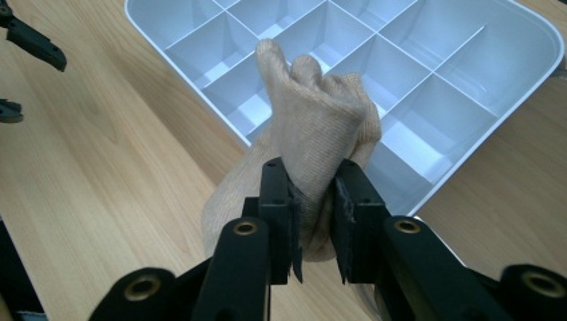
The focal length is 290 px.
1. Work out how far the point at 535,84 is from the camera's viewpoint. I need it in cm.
20.6 centimeters
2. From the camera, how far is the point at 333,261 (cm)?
24.4 centimeters
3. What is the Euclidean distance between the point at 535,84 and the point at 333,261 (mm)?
199 millimeters
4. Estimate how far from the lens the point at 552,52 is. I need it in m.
0.223 meters
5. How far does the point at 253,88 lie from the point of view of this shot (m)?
0.299 meters
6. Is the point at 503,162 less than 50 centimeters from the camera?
Yes
